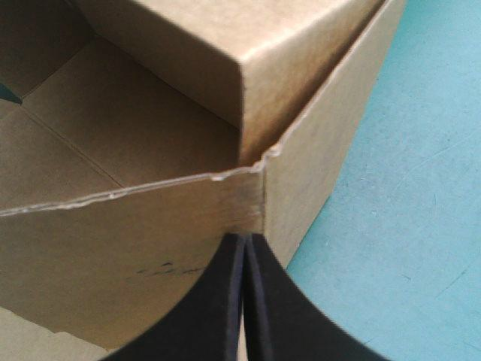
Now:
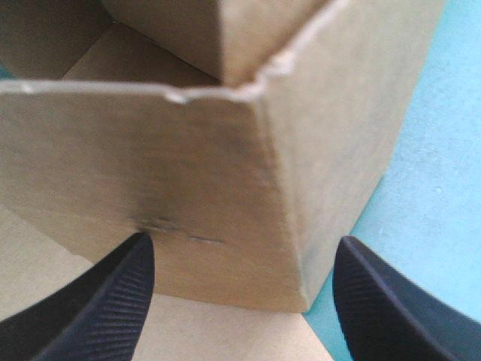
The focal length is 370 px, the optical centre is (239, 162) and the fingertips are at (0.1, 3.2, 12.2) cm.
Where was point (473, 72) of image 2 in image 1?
[408, 118]
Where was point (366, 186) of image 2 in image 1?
[315, 207]
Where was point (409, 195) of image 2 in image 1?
[350, 216]
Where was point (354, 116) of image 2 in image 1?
[310, 165]
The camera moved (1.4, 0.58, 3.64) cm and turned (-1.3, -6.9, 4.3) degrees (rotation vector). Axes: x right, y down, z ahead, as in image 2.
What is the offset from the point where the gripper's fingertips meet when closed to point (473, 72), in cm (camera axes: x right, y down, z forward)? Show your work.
Same point in image 1: (408, 118)
Lens distortion: small
With the camera's turn undone = (408, 118) rotated by (1.3, 6.9, -4.3) degrees = (461, 91)
Disparity in y = 91 - 72 = 19 px
Pixels from centre = 91 - 162 = -71 px
Depth = (focal length * move down - pixels from centre * move ahead) / disparity = (370 * 0.58 - (-71) * 3.64) / 19 = (214.6 - (-258.44)) / 19 = 473.04 / 19 = 24.9 cm
Right of the camera ~ 15.5 cm
Down from the camera ~ -6.0 cm
From the fingertips = (right, down, depth) - fingertips = (15.5, -6.0, 24.9) - (0.1, 3.2, 12.2) = (15.4, -9.2, 12.7) cm
Is that point where the fingertips would close? no
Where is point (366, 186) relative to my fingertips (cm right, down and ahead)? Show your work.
Same point in image 1: (315, 207)
Lens distortion: small
With the camera's turn undone = (315, 207) rotated by (1.3, 6.9, -4.3) degrees = (366, 192)
Disparity in y = 192 - 186 = 6 px, too small to triangulate
Depth by eye ~ 18.9 cm
Right of the camera = (x - centre x) * depth / focal length = (366 - 239) * 18.9 / 370 = 6.5 cm
Down from the camera = (y - centre y) * depth / focal length = (186 - 162) * 18.9 / 370 = 1.2 cm
From the fingertips = (right, down, depth) - fingertips = (6.5, 1.2, 18.9) - (0.1, 3.2, 12.2) = (6.4, -2.0, 6.7) cm
Is that point where the fingertips would close? no
